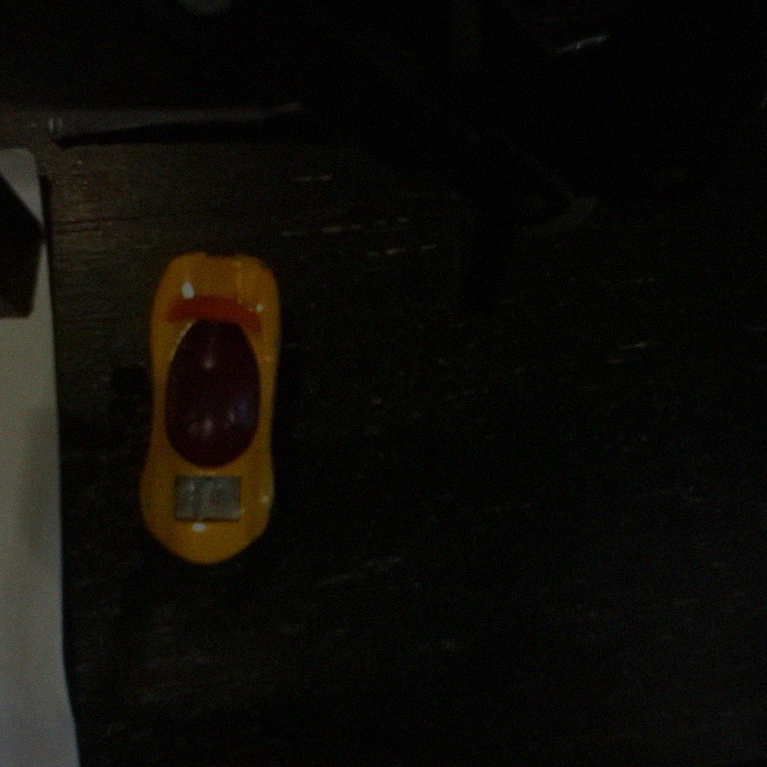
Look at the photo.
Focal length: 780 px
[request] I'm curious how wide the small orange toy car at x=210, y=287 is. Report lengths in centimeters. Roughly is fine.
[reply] 3
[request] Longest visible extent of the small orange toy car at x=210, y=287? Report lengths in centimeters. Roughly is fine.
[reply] 7
